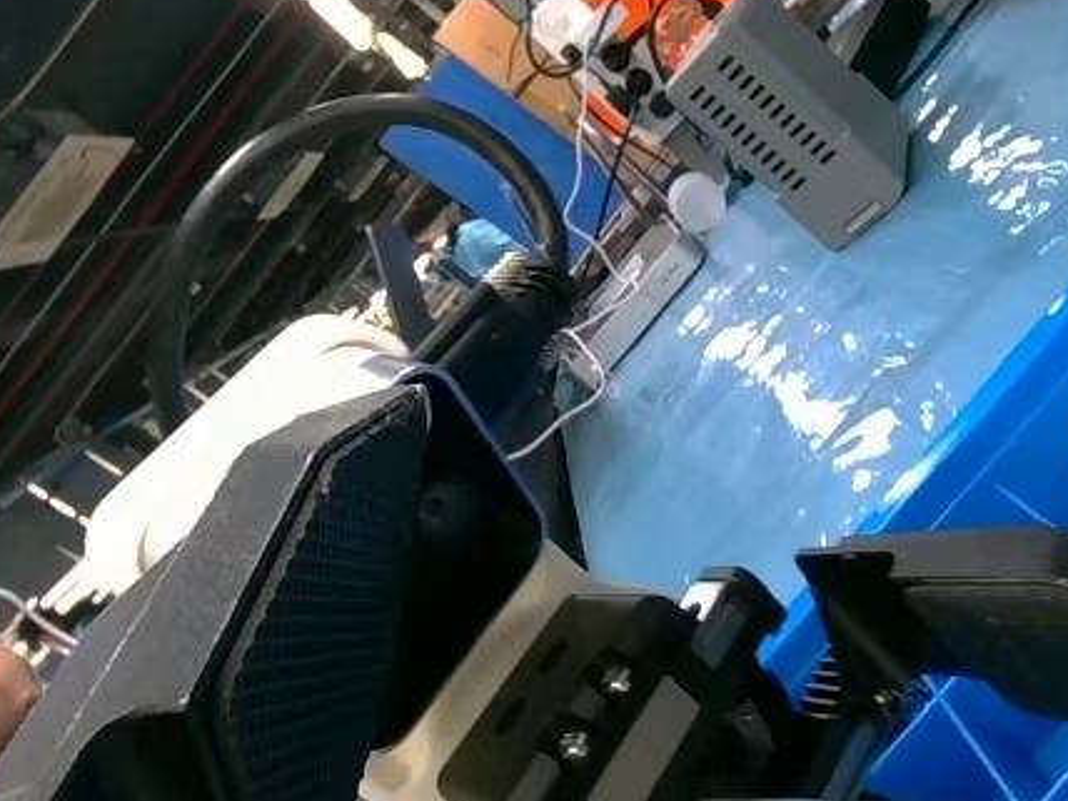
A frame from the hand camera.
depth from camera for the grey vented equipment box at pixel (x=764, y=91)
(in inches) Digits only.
26.2

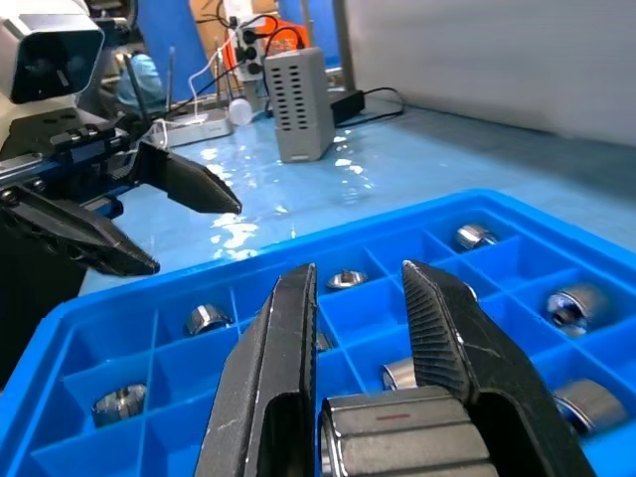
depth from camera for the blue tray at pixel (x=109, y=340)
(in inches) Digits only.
11.0

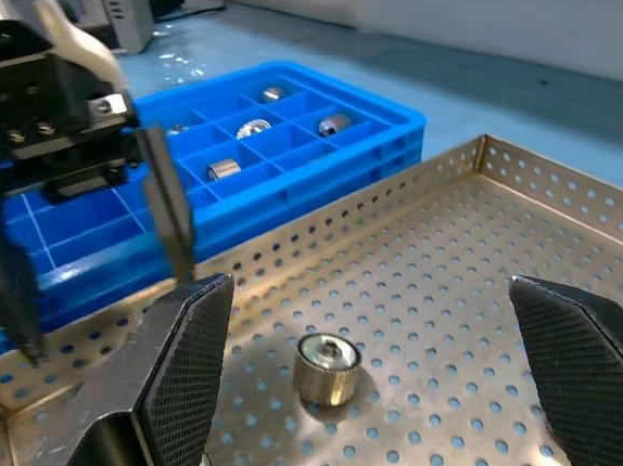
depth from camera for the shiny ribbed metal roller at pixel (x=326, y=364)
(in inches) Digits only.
8.5

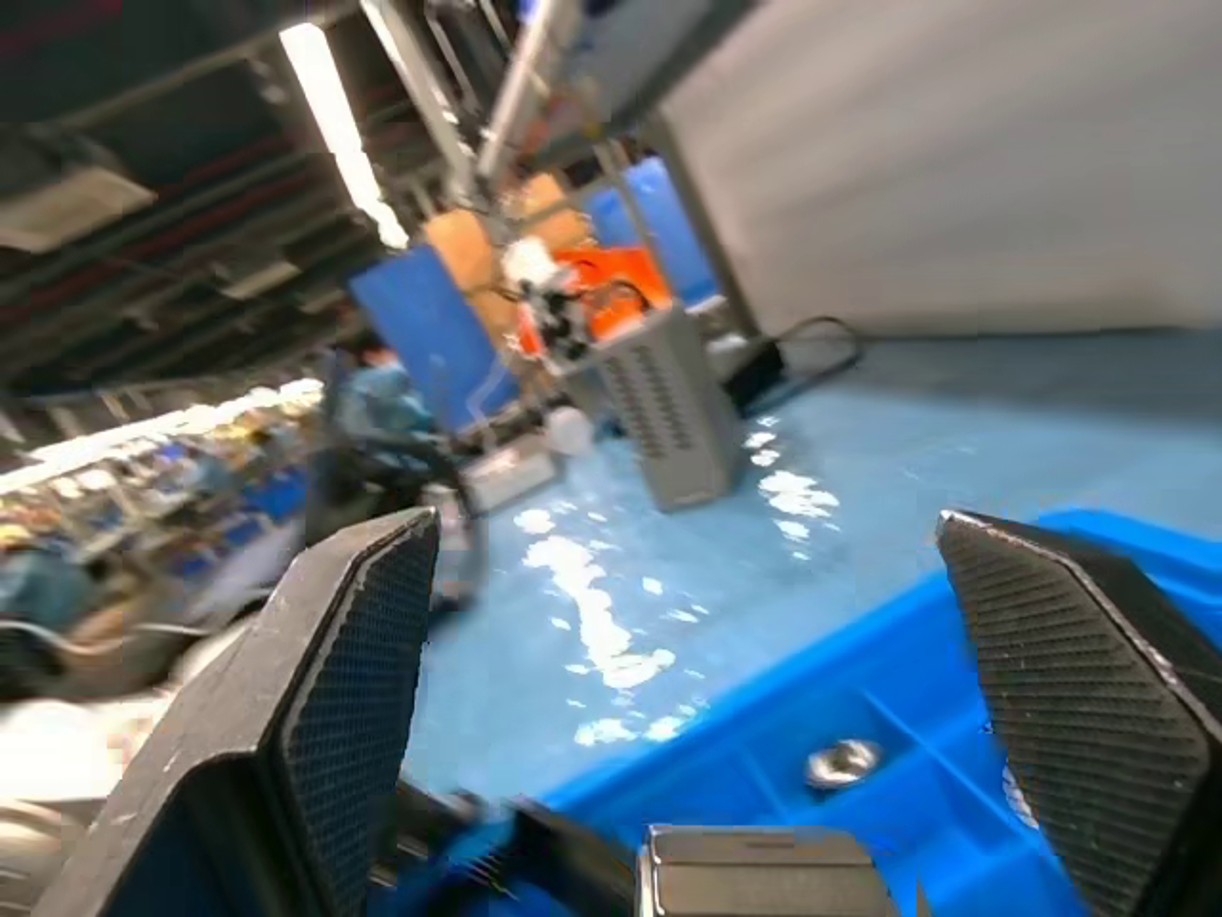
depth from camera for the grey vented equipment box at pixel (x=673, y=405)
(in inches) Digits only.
26.8

